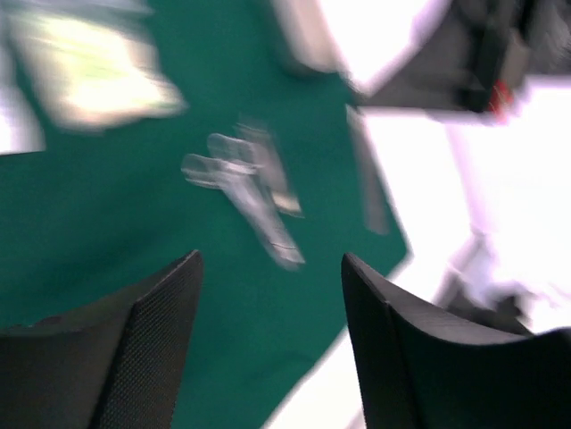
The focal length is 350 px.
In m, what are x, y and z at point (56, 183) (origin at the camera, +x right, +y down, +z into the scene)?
(-0.166, -0.024, 0.252)

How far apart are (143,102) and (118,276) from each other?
14.5 centimetres

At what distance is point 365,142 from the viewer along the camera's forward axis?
549mm

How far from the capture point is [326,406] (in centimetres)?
40.7

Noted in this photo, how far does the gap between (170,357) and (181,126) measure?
0.26m

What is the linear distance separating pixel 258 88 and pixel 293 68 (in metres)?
0.08

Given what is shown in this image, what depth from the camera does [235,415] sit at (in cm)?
32.3

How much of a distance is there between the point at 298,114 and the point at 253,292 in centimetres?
23.1

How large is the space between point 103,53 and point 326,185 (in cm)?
29.2

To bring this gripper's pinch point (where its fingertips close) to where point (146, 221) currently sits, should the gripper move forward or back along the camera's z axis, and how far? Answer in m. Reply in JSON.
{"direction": "forward", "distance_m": 0.145}

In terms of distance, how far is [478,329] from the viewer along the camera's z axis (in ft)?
0.24

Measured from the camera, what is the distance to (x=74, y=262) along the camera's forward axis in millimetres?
254

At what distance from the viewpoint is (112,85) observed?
10.79 inches

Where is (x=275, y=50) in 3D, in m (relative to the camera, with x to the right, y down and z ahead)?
(-0.011, -0.208, 0.435)

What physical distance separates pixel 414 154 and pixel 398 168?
0.08 meters

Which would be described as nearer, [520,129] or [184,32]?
[184,32]

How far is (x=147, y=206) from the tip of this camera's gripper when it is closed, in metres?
0.19

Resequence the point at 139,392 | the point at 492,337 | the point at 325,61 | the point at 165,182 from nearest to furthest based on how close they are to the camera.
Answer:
the point at 492,337
the point at 139,392
the point at 165,182
the point at 325,61

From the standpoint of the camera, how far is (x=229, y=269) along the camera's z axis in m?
0.34

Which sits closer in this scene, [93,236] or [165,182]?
[93,236]

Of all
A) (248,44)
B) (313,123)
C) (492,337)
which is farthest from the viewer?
(313,123)

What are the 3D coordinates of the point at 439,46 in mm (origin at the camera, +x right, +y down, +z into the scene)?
(99, -108, 220)

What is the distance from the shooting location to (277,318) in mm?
376

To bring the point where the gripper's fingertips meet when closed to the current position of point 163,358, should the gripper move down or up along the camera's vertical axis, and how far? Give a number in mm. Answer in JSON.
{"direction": "down", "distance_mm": 25}

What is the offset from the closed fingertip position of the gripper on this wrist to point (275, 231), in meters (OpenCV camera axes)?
(-0.004, -0.002, 0.237)

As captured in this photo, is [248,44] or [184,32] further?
[248,44]

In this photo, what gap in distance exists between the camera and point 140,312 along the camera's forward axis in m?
0.09
